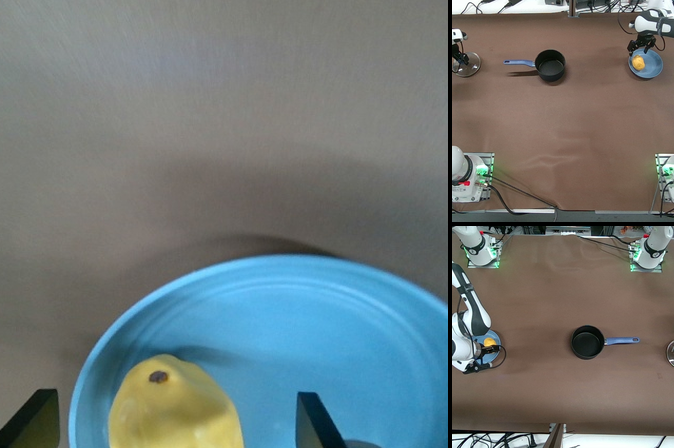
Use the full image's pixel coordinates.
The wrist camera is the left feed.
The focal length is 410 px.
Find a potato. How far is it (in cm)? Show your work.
Location: (178, 432)
Edges: (108, 428), (240, 428)
Size in the image = 240 - 108 = 132 px
Physical size: about 5.2 cm
Distance from the camera = focal length * physical size / size in the image = 410 * 5.2 / 132 = 16.2 cm
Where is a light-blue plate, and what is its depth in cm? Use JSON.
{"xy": [374, 346], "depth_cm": 18.6}
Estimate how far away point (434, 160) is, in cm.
16.8
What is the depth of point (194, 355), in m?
0.193
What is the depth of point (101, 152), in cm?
17.6
